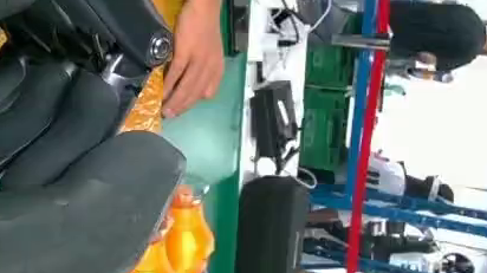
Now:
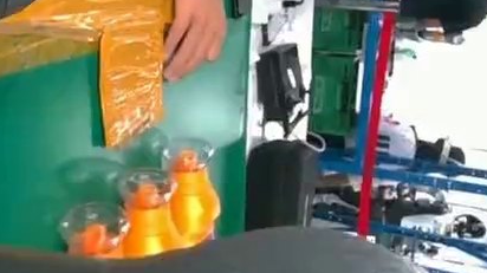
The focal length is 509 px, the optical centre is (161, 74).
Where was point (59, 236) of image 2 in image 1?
hidden
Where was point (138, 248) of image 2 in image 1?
out of view
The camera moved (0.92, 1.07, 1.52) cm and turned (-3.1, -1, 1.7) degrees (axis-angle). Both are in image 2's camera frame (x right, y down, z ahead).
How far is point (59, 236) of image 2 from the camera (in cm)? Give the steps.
In image 1: hidden, so can't triangulate
Estimated depth ~ 44.5 cm
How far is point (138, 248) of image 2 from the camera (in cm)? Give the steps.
In image 1: out of view, so can't triangulate
Estimated depth ~ 48.2 cm
